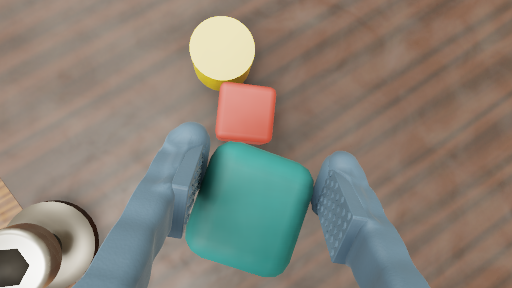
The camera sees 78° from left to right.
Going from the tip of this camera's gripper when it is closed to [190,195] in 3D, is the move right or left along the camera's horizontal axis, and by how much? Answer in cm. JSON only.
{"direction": "left", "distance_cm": 2.5}

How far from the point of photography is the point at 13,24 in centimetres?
25.2

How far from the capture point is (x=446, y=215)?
11.28 inches

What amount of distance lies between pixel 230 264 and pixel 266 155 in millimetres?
45

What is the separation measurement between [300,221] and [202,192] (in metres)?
0.041

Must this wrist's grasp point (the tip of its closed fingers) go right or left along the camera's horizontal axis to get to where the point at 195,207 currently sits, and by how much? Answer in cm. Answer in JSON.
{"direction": "left", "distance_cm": 2.7}

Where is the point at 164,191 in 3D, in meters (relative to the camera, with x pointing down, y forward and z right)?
(0.014, 0.093, -0.027)

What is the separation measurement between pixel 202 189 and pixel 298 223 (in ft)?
0.134

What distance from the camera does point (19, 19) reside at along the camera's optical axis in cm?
25.2

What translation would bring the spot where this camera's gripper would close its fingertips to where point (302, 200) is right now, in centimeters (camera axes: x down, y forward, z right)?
(1.2, -0.9, 1.6)

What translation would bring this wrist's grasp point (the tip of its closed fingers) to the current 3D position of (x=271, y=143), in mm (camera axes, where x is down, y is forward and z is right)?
(-11, 136, 10)

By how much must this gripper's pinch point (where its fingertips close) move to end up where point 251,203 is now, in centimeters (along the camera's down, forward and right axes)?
(1.3, -1.3, -0.5)

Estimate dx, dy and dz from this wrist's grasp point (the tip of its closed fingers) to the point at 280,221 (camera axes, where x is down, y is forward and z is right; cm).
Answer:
(2.0, -1.2, 0.7)

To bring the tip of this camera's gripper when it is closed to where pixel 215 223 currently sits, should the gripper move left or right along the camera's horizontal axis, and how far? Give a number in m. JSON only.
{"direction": "left", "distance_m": 0.019}

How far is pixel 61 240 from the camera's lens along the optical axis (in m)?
0.238

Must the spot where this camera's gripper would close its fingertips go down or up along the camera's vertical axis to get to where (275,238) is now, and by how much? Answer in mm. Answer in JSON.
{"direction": "down", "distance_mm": 26}

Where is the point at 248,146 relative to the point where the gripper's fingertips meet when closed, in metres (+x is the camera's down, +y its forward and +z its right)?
(-0.009, -0.006, -0.006)

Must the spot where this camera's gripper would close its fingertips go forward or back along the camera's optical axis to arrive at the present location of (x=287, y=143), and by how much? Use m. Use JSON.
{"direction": "forward", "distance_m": 0.137}

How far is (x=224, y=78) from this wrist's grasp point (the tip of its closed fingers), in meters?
0.115

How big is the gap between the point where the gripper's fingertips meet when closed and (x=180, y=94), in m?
0.154
